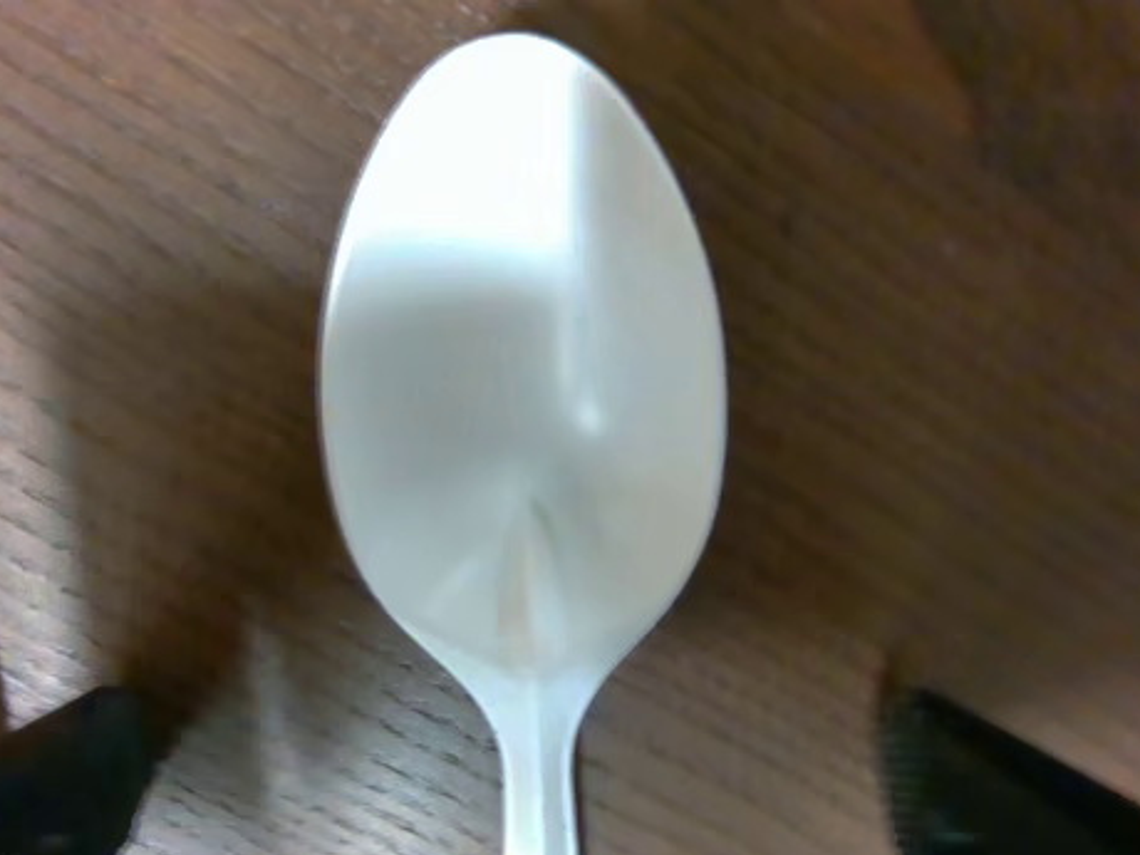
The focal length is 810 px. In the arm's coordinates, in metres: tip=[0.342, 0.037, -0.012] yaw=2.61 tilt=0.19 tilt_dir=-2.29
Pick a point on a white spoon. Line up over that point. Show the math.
White spoon: pixel (524, 343)
Where the gripper would land: (497, 732)
Offset right in the image ≈ 0.002 m
Offset up in the image ≈ 0.048 m
Image right, in the arm's axes = (cos(yaw), sin(yaw)) = (cos(2.61), sin(2.61)) = (-0.862, 0.507)
Image up, in the arm's axes = (-sin(yaw), cos(yaw)) = (-0.507, -0.862)
Move = offset right * image right + offset up * image up = 0.002 * (-0.862, 0.507) + 0.048 * (-0.507, -0.862) = (-0.026, -0.040) m
Target = tip + move = (0.342, 0.037) + (-0.026, -0.040) = (0.316, -0.003) m
Distance to move = sqrt((-0.026)^2 + (-0.040)^2) = 0.048 m
Already lined up (within 0.02 m)? 0.048 >= 0.02, so no
